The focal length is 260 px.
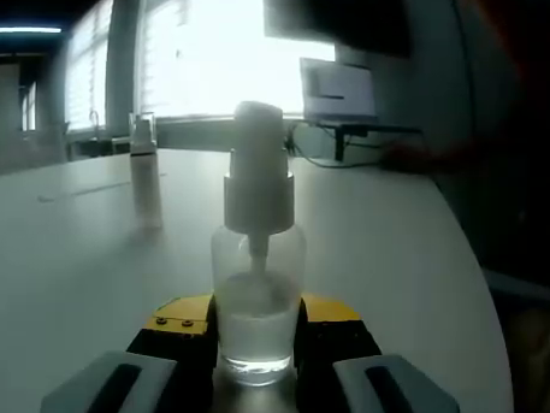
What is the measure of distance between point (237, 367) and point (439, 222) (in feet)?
0.958

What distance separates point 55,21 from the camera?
6.242 feet

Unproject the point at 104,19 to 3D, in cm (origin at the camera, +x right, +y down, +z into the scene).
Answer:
(-199.2, -223.4, 193.6)

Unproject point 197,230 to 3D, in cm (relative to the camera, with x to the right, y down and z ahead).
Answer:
(-7.9, 2.5, 25.5)

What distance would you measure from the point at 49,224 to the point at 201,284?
23.6 cm

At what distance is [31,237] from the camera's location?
0.185 metres

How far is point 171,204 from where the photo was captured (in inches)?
13.12

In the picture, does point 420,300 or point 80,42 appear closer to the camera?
point 420,300

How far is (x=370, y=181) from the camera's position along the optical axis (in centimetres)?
49.2

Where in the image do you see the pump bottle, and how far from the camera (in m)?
(258, 269), 0.075 m

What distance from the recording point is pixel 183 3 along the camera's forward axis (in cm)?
140.3

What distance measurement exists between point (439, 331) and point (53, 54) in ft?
17.979

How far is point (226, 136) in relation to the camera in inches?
61.20

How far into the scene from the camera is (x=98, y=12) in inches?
77.74

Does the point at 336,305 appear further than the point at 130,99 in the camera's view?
No

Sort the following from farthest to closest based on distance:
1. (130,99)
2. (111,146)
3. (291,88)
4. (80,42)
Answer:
(80,42)
(130,99)
(111,146)
(291,88)

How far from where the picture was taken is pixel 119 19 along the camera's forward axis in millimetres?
1788

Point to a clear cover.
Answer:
[143,134]

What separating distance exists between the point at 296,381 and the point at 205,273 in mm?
108
